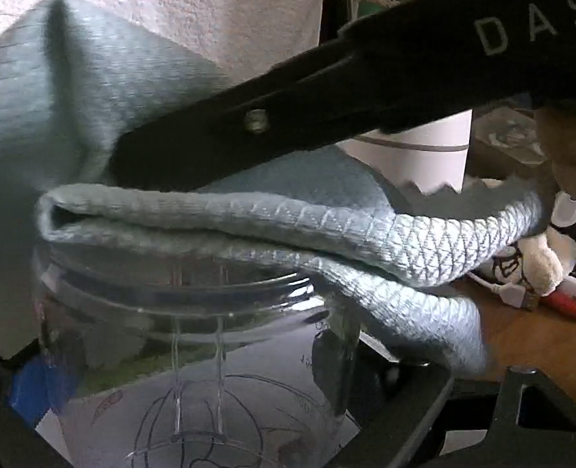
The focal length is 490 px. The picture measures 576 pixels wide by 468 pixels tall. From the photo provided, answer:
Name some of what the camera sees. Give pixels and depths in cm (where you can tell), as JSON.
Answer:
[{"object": "grey-blue cloth", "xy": [84, 161]}, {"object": "wooden desk", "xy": [550, 358], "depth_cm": 26.6}, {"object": "clear plastic container", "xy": [196, 351]}]

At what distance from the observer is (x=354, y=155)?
306 mm

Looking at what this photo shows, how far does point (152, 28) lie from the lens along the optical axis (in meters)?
0.351

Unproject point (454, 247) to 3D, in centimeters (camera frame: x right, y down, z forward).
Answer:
(3.4, 0.3, 9.6)

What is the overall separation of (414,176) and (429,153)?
1.7 cm

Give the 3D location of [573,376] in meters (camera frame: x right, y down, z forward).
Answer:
(0.174, 0.083, 0.247)

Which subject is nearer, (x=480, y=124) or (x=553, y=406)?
(x=553, y=406)

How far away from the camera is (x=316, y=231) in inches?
3.43

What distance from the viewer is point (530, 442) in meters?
0.070

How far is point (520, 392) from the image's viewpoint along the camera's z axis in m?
0.085

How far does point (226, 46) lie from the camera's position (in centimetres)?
39.0

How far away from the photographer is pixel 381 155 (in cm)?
29.4

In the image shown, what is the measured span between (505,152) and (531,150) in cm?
2.7

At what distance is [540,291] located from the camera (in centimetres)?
31.0

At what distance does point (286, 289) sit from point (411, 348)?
0.032 metres

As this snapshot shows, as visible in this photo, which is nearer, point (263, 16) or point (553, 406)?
point (553, 406)
